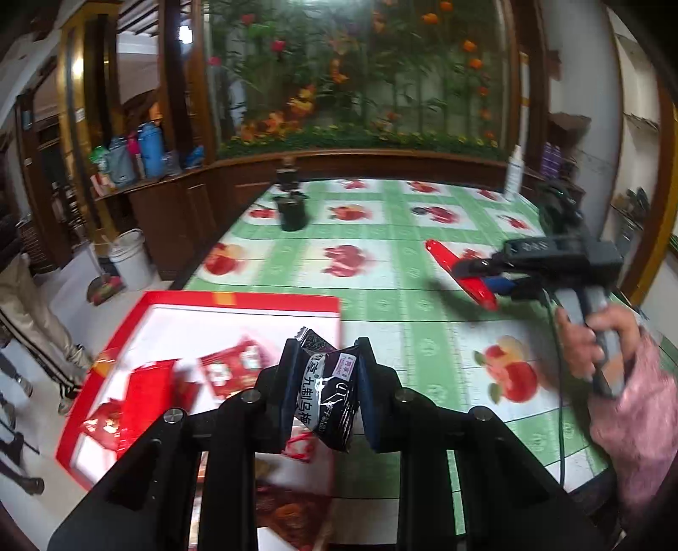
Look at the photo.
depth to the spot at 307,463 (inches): 6.2
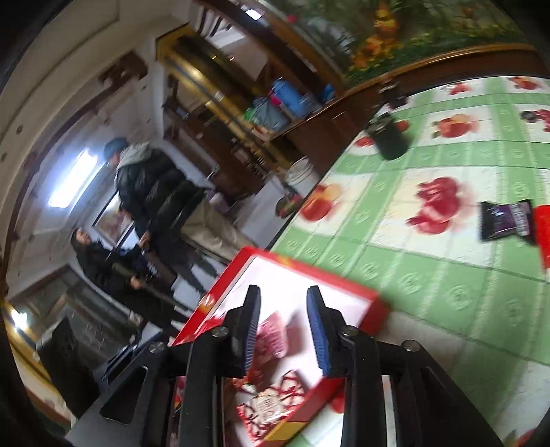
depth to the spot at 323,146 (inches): 58.7
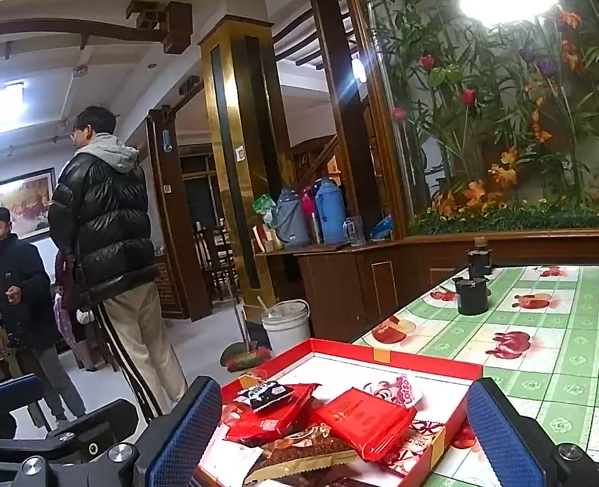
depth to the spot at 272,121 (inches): 98.6
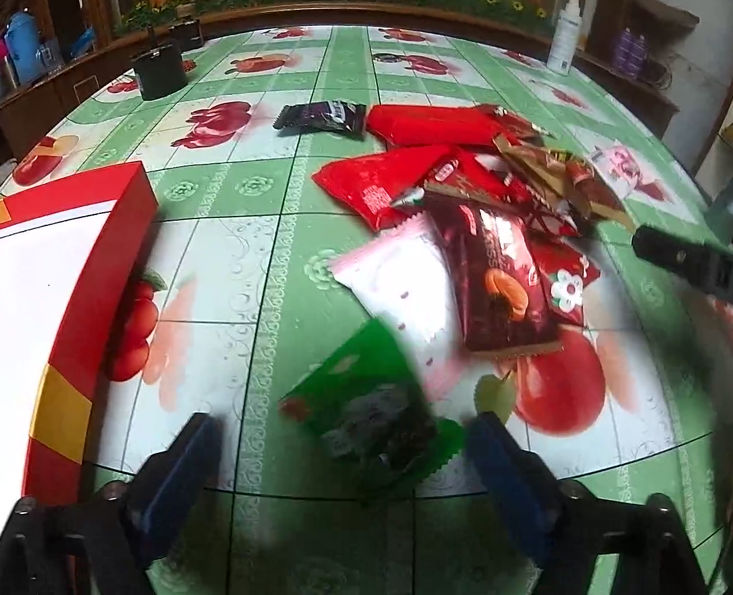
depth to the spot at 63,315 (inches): 3.6
